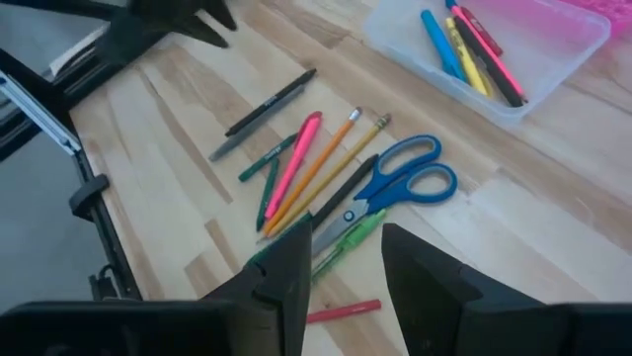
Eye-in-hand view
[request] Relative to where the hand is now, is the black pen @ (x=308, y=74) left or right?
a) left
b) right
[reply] a
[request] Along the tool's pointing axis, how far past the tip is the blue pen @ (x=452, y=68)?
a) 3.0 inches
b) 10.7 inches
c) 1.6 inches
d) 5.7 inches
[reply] b
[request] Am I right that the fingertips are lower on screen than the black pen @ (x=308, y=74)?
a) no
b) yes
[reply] b
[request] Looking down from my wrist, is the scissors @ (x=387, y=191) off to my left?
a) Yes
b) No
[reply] b
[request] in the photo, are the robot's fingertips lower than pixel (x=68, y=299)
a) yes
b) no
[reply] b
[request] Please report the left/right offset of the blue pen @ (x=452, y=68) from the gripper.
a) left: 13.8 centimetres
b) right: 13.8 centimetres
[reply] b
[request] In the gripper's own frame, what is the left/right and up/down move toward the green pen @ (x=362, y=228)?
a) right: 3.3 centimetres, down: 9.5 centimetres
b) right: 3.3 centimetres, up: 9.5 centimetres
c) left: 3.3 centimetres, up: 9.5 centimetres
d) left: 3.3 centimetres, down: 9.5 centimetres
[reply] a
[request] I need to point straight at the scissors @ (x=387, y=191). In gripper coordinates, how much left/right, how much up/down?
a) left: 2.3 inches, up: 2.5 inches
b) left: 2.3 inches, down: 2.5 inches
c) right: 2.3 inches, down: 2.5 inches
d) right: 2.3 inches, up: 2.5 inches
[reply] c
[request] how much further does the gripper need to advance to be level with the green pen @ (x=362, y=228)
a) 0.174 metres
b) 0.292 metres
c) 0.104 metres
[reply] a
